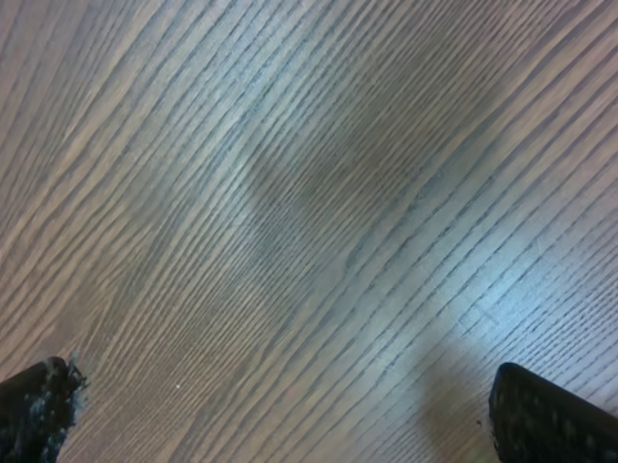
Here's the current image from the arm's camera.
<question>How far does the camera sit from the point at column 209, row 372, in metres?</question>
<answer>Maybe 0.267 metres.</answer>
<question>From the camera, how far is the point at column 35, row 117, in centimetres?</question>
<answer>22.4 centimetres or so.</answer>
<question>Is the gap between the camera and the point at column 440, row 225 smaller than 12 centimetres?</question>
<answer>no</answer>
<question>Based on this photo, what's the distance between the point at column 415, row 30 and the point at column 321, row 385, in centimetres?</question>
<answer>Best guess: 20.9 centimetres.</answer>
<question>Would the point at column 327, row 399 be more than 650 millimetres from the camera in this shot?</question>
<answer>no</answer>
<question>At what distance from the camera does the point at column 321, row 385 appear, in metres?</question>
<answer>0.265 metres.</answer>
